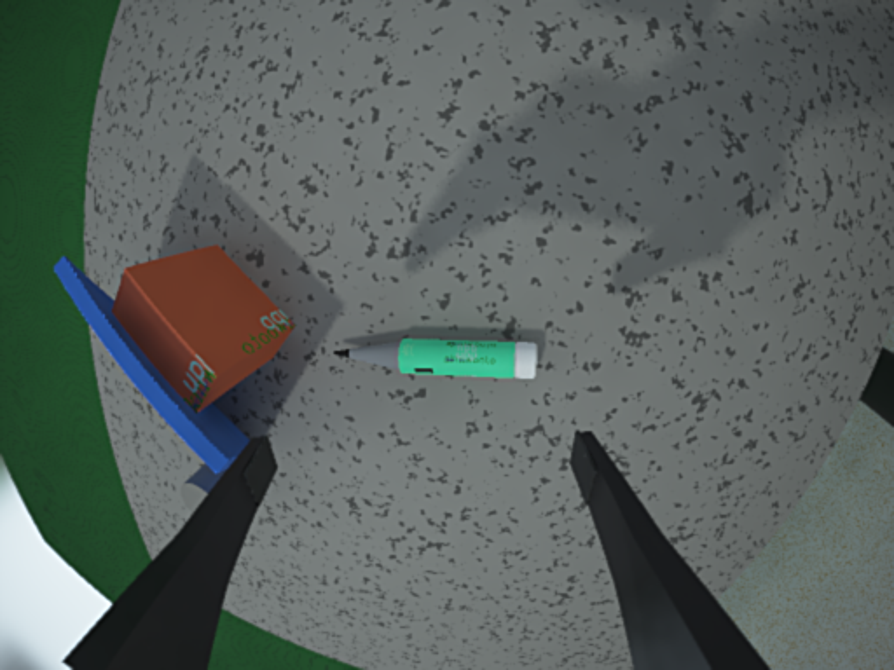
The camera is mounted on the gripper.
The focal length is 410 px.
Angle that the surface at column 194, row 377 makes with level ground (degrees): 0
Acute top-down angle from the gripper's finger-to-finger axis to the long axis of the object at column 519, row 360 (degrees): 0
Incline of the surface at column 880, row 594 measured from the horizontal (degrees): 90
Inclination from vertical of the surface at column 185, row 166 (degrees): 90
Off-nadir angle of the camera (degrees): 21
